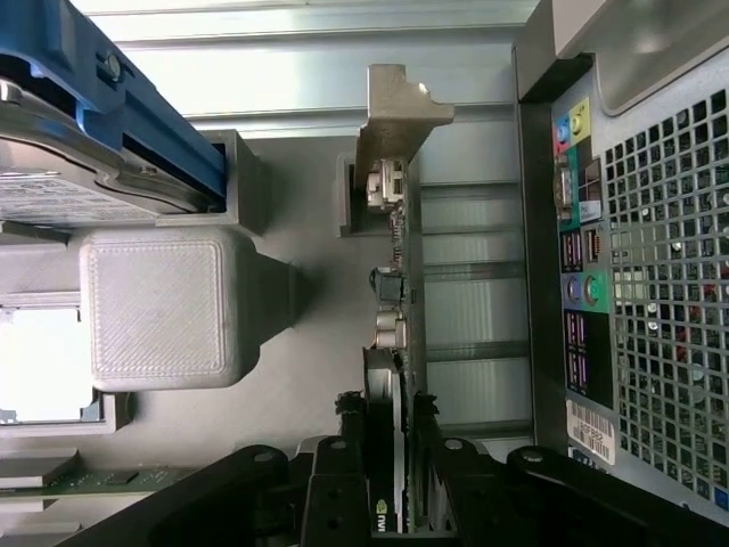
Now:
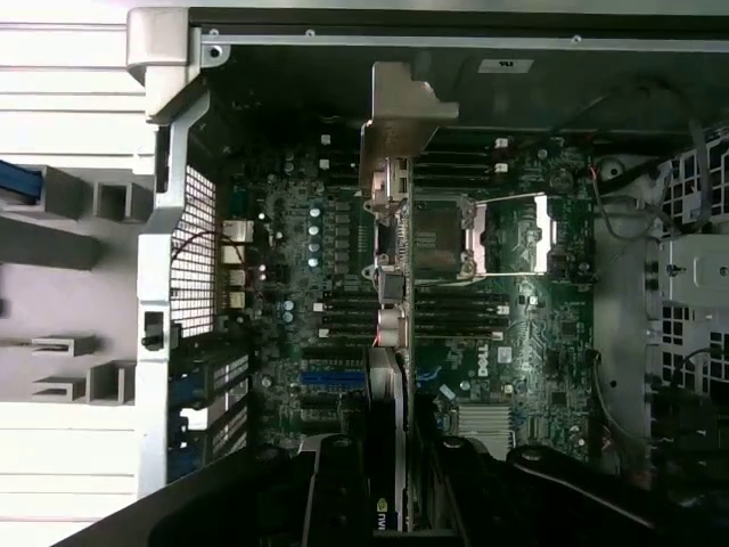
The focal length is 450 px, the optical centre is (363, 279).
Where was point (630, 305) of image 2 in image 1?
out of view
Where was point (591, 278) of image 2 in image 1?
out of view
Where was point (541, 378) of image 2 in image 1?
out of view
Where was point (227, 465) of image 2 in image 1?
on the gripper
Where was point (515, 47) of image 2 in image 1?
out of view
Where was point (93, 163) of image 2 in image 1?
[277, 131]
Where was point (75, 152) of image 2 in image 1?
[241, 112]
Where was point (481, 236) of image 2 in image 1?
out of view
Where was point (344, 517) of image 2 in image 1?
on the gripper
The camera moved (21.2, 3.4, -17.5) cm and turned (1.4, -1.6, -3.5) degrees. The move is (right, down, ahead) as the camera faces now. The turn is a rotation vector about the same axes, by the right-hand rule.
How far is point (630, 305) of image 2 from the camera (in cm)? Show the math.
Same point in image 1: out of view, so can't triangulate
Depth ~ 38.7 cm
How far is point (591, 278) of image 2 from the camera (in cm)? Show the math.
Same point in image 1: out of view, so can't triangulate
Depth ~ 36.2 cm
